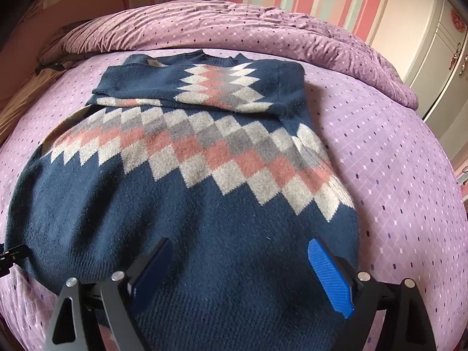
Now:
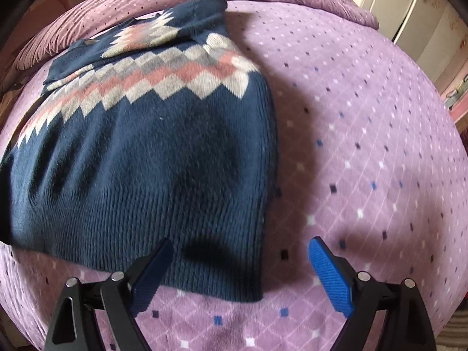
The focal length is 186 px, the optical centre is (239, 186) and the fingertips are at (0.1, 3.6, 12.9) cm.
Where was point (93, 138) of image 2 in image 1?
[176, 223]
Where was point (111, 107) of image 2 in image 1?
[194, 186]
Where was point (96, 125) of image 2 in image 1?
[176, 203]
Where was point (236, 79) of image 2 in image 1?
[326, 197]
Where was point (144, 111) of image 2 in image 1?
[243, 215]
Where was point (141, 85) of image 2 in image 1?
[231, 169]
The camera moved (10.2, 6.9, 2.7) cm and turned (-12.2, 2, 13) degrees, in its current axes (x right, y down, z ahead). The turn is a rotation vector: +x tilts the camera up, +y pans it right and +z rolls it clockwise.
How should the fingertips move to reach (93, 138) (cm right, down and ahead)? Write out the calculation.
Same point in image 1: (176, 223)
Lens distortion: too large to triangulate
Depth ≈ 15.8 cm
Right of the camera ≈ -16.7 cm
Down from the camera ≈ -5.5 cm
From the fingertips = (right, down, depth) - fingertips = (-16.7, -5.5, 15.8) - (0.1, 3.6, 12.9) = (-16.8, -9.1, 2.9) cm
If I closed now, would that point be between the fingertips? no
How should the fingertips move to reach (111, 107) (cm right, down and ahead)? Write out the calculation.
Same point in image 1: (194, 186)
Lens distortion: too large to triangulate
Depth ≈ 17.8 cm
Right of the camera ≈ -16.4 cm
Down from the camera ≈ -10.0 cm
From the fingertips = (right, down, depth) - fingertips = (-16.4, -10.0, 17.8) - (0.1, 3.6, 12.9) = (-16.5, -13.6, 4.9) cm
If I closed now, would that point be between the fingertips? no
